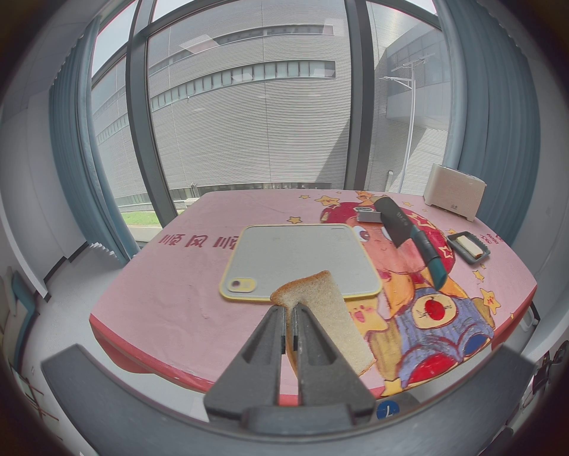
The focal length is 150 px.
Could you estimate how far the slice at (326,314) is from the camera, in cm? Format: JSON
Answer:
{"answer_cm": 8.2}
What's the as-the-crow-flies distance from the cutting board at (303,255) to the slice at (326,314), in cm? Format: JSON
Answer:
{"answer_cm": 20.1}
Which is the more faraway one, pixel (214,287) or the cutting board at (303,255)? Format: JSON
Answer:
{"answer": "cutting board at (303,255)"}
